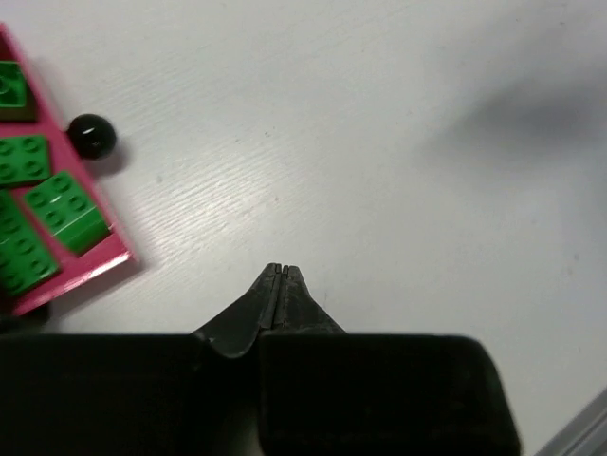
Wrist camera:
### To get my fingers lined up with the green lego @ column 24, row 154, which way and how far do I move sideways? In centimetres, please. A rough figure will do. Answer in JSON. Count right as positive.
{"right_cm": -17}

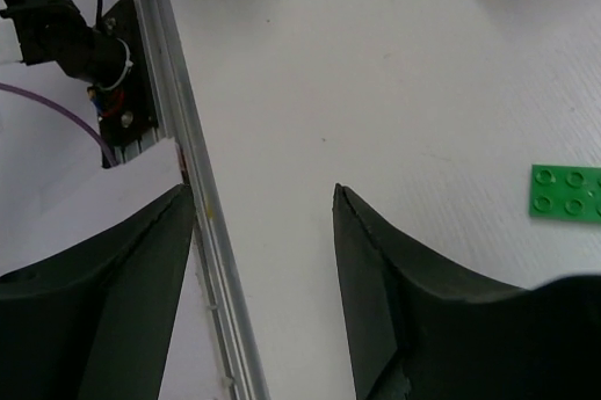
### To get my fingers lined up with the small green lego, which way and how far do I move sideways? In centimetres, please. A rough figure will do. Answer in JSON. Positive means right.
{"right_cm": 18}

